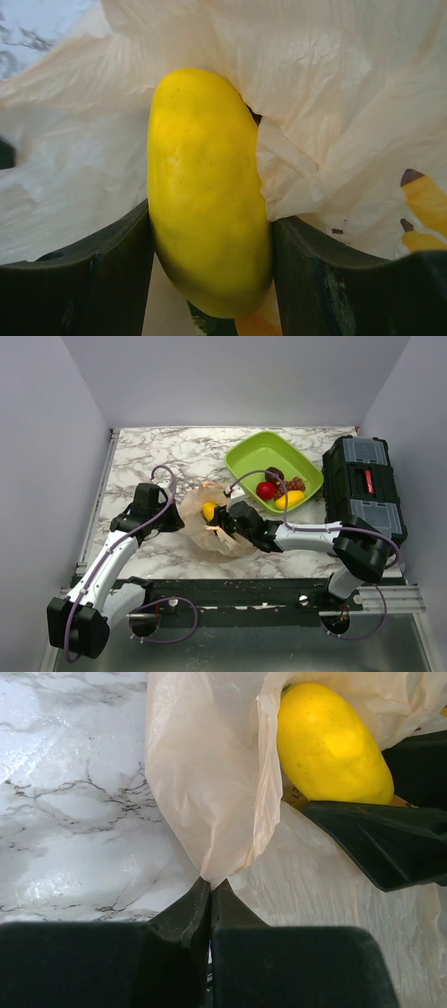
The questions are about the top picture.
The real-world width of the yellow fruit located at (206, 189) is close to 4.9 cm.
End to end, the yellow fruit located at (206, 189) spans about 11.2 cm.
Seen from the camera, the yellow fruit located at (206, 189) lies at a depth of 10.8 cm.
